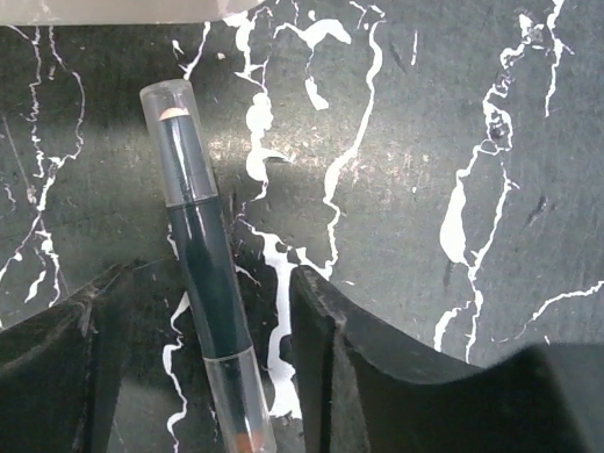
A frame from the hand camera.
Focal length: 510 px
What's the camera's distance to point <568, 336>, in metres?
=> about 0.186 metres
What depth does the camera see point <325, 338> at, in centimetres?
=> about 9.2 centimetres
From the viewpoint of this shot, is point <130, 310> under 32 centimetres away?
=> yes
